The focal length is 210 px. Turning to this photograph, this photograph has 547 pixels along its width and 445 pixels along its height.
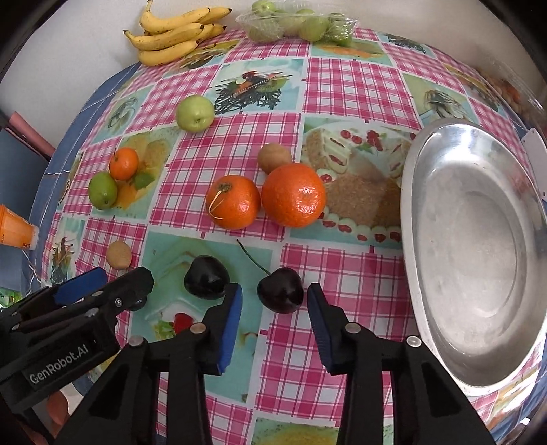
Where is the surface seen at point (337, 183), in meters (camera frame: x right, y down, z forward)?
(0.049, -0.039, 0.149)

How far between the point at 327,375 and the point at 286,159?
149mm

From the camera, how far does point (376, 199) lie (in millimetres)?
140

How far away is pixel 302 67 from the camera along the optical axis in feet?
0.640

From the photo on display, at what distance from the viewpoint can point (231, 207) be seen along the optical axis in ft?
0.406

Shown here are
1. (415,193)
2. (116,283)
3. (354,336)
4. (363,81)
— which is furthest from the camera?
(363,81)

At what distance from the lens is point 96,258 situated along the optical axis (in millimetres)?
169

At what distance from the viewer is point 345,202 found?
0.470 feet

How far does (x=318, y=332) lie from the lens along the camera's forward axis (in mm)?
90

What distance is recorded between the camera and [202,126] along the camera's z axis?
0.552 feet

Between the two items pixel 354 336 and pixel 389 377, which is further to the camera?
pixel 389 377

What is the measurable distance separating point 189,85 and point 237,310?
293 millimetres

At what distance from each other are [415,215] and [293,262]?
9.4 centimetres

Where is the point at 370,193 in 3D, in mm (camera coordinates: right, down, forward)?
(73, -31, 142)

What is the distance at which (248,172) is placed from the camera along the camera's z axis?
0.163m

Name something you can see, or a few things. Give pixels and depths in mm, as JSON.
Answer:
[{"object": "untouched dark cherry", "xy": [280, 290], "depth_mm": 117}]

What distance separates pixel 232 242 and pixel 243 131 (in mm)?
104

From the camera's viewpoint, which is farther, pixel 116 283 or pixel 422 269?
pixel 422 269
